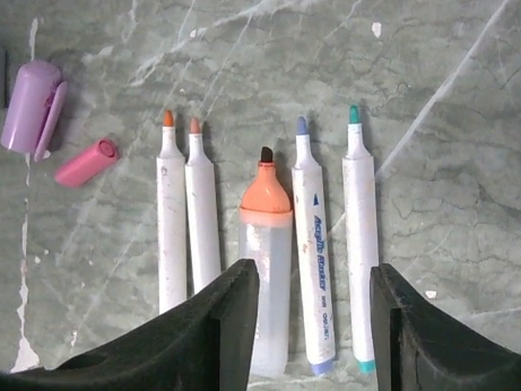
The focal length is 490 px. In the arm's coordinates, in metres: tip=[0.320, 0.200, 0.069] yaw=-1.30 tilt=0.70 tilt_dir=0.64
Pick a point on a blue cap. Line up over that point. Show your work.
Blue cap: pixel (322, 367)
Spot straight below the gripper: (359, 229)
Error right in the image ≈ -0.016 m
Error up in the image ≈ -0.064 m
Image right, in the arm's axes = (cos(yaw), sin(yaw)) = (cos(-1.30), sin(-1.30)) = (0.267, -0.964)
Image up, in the arm's axes = (-sin(yaw), cos(yaw)) = (0.964, 0.267)
Move = error right × image right + error up × image up = -0.016 × (0.267, -0.964) + (-0.064) × (0.964, 0.267) = (-0.066, -0.002) m
Goal = tip + move = (0.320, 0.200) + (-0.066, -0.002) = (0.254, 0.198) m
Distance to move = √((-0.066)² + (-0.002)²) = 0.066 m
Lined up before moving (within 0.02 m)? 0.066 ≥ 0.02, so no
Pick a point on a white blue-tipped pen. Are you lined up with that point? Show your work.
White blue-tipped pen: pixel (305, 172)
Spot straight below the gripper: (359, 229)
Error right in the image ≈ -0.021 m
Error up in the image ≈ 0.024 m
Image right, in the arm's axes = (cos(yaw), sin(yaw)) = (cos(-1.30), sin(-1.30)) = (0.267, -0.964)
Image up, in the arm's axes = (-sin(yaw), cos(yaw)) = (0.964, 0.267)
Move = error right × image right + error up × image up = -0.021 × (0.267, -0.964) + 0.024 × (0.964, 0.267) = (0.018, 0.027) m
Goal = tip + move = (0.320, 0.200) + (0.018, 0.027) = (0.338, 0.227) m
Distance to move = √(0.018² + 0.027²) = 0.032 m
Lined up (within 0.02 m)? 0.032 ≥ 0.02, so no
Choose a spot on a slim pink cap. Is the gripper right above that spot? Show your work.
Slim pink cap: pixel (100, 155)
Spot straight below the gripper: (359, 229)
Error right in the image ≈ -0.121 m
Error up in the image ≈ 0.027 m
Image right, in the arm's axes = (cos(yaw), sin(yaw)) = (cos(-1.30), sin(-1.30)) = (0.267, -0.964)
Image up, in the arm's axes = (-sin(yaw), cos(yaw)) = (0.964, 0.267)
Move = error right × image right + error up × image up = -0.121 × (0.267, -0.964) + 0.027 × (0.964, 0.267) = (-0.006, 0.124) m
Goal = tip + move = (0.320, 0.200) + (-0.006, 0.124) = (0.314, 0.324) m
Distance to move = √((-0.006)² + 0.124²) = 0.124 m
Lined up (within 0.02 m)? 0.124 ≥ 0.02, so no
